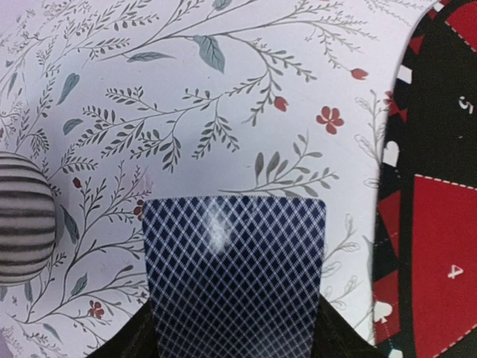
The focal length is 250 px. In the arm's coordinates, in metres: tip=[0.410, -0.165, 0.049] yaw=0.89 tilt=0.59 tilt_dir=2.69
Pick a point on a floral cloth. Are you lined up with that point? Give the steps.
Floral cloth: pixel (136, 101)
Where the gripper would land: (237, 304)
Offset right in the picture ≈ -0.078 m
Offset up in the picture ≈ 0.112 m
Picture right, in the arm's axes = (cos(yaw), sin(yaw)) = (cos(0.89), sin(0.89)) = (0.629, 0.777)
Picture up, in the arm's axes = (-sin(yaw), cos(yaw)) = (-0.777, 0.629)
Move = offset right * picture right + offset up * picture up = -0.078 * (0.629, 0.777) + 0.112 * (-0.777, 0.629) = (-0.136, 0.010) m
Target = tip + move = (0.410, -0.165) + (-0.136, 0.010) = (0.274, -0.155) m
Length of the move = sqrt((-0.136)^2 + 0.010^2) = 0.136 m
Lined up (within 0.02 m)? 0.136 >= 0.02, so no
